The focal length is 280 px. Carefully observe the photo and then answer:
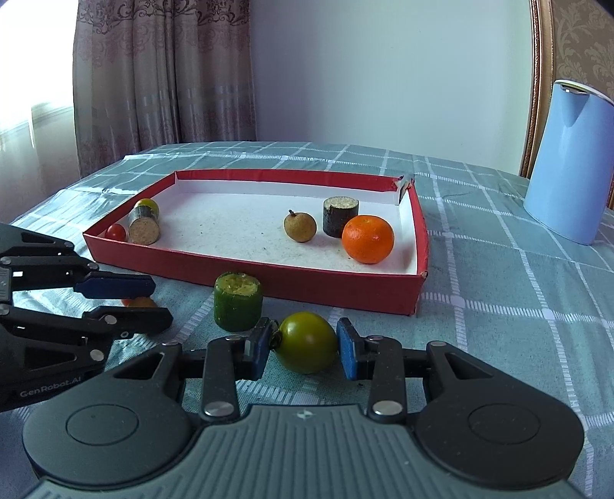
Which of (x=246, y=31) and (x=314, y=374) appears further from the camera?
(x=246, y=31)

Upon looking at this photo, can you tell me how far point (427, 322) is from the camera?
0.593ft

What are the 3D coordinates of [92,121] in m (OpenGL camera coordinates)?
(-0.715, 0.456, -0.698)

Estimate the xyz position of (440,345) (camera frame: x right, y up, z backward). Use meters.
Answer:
(0.046, -0.030, -0.085)

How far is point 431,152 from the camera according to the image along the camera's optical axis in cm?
96.1

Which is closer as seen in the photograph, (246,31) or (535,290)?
(535,290)

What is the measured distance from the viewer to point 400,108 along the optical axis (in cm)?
94.4

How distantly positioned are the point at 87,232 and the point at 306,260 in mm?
226

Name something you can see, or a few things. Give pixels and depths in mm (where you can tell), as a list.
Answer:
- light blue kettle [572, 161]
- silver cylinder [144, 225]: 253 mm
- brown longan [300, 227]: 256 mm
- red tray [250, 269]: 188 mm
- green tomato [306, 342]: 124 mm
- cherry tomato [115, 231]: 256 mm

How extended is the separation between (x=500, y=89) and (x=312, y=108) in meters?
0.782

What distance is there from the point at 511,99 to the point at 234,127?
1.205m

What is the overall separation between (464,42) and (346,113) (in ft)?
1.884

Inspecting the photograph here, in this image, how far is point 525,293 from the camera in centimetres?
19.5

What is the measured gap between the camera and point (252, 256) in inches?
9.79

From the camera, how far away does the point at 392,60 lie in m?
0.856

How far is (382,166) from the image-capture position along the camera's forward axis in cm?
48.4

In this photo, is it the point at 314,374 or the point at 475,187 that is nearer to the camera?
the point at 314,374

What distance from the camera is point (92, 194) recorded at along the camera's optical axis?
42.5cm
